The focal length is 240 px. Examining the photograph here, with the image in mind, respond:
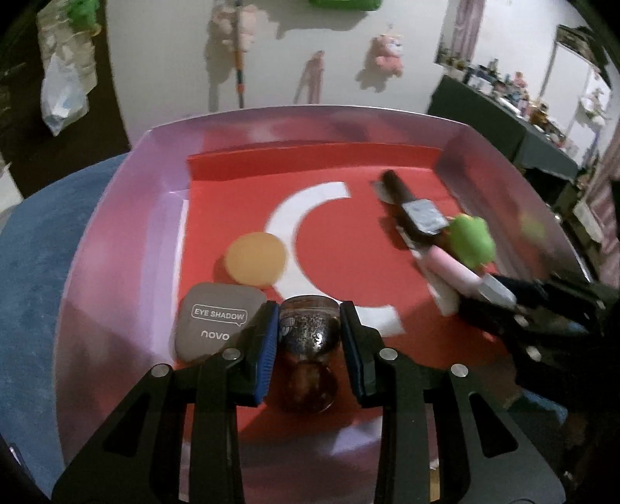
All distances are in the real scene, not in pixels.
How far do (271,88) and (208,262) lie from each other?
3.872 feet

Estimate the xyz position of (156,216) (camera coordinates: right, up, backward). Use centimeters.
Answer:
(-11.5, 2.3, -15.5)

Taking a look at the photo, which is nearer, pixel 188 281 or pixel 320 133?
pixel 188 281

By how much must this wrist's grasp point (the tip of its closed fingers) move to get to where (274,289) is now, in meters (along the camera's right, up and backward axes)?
(-0.020, 0.009, -0.015)

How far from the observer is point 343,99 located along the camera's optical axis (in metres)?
1.12

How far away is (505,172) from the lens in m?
0.17

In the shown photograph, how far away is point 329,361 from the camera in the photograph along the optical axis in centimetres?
10.3

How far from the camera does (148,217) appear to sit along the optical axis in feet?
0.46

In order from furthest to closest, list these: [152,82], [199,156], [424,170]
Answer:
[152,82] > [424,170] > [199,156]

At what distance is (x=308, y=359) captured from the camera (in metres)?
0.10

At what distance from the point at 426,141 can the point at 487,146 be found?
0.229 feet

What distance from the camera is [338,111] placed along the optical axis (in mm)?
175

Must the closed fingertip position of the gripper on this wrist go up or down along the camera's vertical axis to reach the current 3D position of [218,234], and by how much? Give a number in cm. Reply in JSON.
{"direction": "up", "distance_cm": 4.4}

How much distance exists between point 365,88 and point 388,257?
1.29m

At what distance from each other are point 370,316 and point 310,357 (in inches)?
2.17

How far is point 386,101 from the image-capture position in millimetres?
1158

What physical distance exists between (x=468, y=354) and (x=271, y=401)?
0.422 feet

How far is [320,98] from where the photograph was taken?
1102mm

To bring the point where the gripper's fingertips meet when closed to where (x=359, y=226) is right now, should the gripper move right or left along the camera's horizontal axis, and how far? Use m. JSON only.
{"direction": "right", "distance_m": 0.041}

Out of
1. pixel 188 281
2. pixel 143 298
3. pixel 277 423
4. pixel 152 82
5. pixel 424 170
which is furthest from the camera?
pixel 152 82

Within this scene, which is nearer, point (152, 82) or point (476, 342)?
point (476, 342)

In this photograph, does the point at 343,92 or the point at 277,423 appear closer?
the point at 277,423

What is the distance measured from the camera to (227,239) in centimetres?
16.5

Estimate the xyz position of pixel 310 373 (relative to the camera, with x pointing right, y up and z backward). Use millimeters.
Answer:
(1, -54, -93)

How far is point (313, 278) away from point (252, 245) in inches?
1.73

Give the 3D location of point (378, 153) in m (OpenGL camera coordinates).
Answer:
(0.068, 0.091, -0.213)

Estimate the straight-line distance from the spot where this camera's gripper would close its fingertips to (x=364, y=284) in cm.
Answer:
4.5
